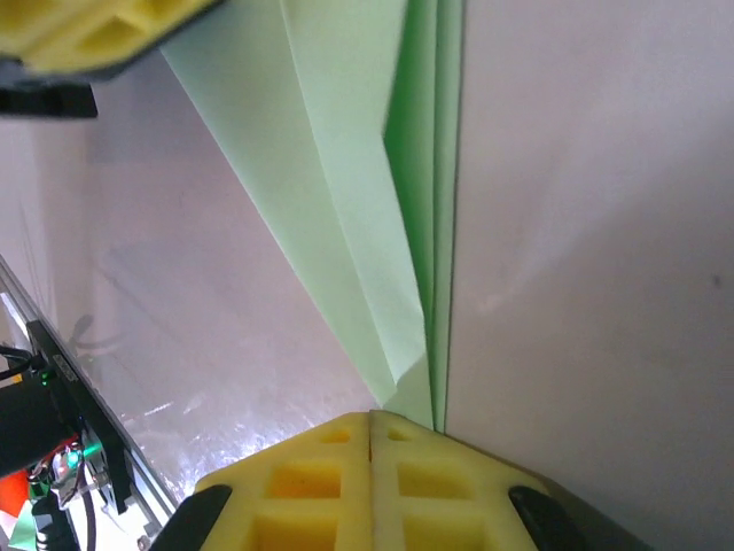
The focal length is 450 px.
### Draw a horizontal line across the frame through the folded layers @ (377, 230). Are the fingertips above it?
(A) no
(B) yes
(A)

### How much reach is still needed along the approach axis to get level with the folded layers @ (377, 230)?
0.2 in

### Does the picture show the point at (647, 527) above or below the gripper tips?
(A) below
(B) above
(A)

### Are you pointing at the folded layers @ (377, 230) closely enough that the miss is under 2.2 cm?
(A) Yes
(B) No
(B)

